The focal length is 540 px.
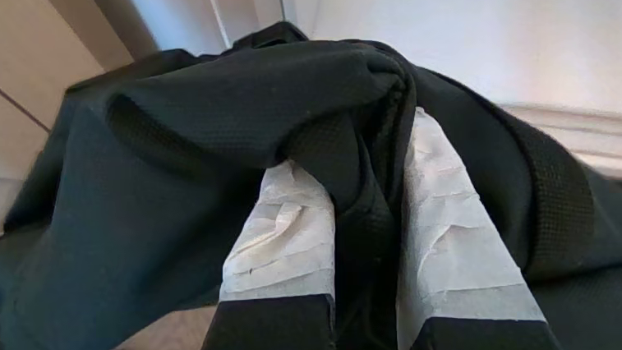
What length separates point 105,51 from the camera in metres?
0.501

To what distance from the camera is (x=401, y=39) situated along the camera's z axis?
973 millimetres

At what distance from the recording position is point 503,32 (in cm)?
96.8

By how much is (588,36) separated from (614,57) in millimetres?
58

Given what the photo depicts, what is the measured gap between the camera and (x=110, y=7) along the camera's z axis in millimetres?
583

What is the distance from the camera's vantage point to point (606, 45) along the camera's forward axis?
37.35 inches

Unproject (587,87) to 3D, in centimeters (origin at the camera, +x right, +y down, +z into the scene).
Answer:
(48.4, -15.3, 92.6)

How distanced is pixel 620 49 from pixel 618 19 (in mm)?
65

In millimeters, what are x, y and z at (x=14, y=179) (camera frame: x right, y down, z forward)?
(-515, 8, 925)

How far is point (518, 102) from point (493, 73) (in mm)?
68

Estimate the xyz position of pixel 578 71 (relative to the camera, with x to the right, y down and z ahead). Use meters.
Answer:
(0.474, -0.184, 0.937)

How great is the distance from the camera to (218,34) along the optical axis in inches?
24.53

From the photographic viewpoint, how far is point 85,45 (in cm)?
46.4

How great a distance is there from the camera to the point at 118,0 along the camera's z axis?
57.4cm

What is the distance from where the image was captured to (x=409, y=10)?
99.3cm
